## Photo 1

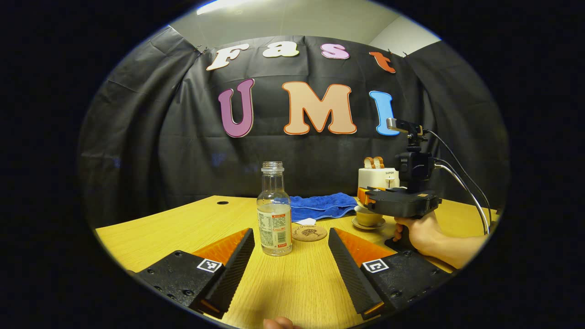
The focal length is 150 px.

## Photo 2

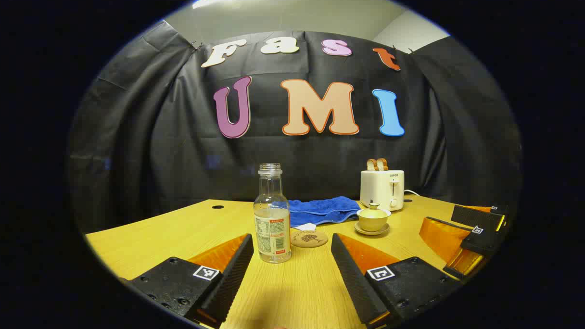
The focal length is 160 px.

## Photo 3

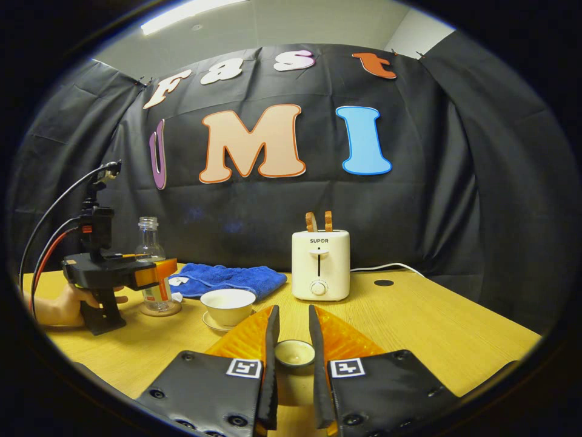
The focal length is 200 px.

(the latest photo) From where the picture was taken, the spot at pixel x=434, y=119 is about 0.501 meters away.
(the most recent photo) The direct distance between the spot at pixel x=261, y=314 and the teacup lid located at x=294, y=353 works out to 0.043 meters.
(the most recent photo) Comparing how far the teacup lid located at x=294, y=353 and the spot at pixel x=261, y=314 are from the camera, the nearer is the teacup lid located at x=294, y=353.
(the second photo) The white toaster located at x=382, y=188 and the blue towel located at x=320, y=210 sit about 0.243 meters from each other.
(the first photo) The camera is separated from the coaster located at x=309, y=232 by 0.337 meters.
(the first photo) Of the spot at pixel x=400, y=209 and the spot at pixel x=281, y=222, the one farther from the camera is the spot at pixel x=281, y=222.
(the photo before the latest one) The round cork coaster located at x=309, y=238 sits 0.328 meters from the camera.
